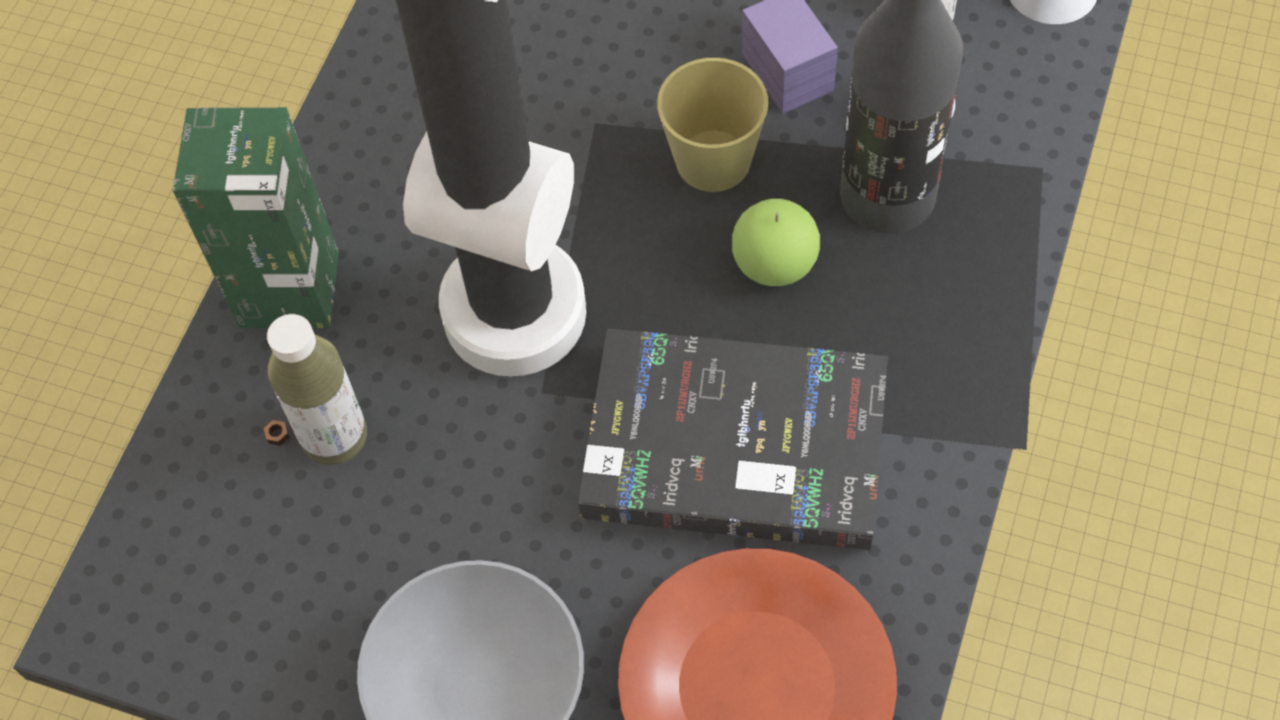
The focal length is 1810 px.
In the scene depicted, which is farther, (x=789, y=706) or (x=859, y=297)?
(x=859, y=297)

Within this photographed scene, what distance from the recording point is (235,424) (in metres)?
1.365

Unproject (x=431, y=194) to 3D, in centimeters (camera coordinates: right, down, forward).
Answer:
(-14.0, -11.1, 121.7)

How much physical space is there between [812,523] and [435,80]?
0.418m

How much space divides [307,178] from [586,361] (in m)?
0.249

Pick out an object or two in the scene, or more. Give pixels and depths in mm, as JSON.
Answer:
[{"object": "box", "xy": [257, 214], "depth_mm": 1259}, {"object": "book", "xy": [736, 439], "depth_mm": 1310}]

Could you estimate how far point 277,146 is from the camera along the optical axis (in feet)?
4.092

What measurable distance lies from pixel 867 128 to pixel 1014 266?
18.0cm

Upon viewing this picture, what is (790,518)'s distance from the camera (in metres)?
1.279

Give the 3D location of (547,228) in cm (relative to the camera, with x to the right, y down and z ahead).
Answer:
(-6.4, -9.0, 124.5)

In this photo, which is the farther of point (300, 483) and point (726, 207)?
point (726, 207)

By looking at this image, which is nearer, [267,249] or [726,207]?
[267,249]

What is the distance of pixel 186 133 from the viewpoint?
1.256m

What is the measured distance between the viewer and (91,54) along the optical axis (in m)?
2.733

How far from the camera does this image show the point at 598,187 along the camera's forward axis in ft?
4.763

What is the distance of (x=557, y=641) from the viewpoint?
4.098ft

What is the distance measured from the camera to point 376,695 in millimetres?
1228

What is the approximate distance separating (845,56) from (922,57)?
0.879 feet
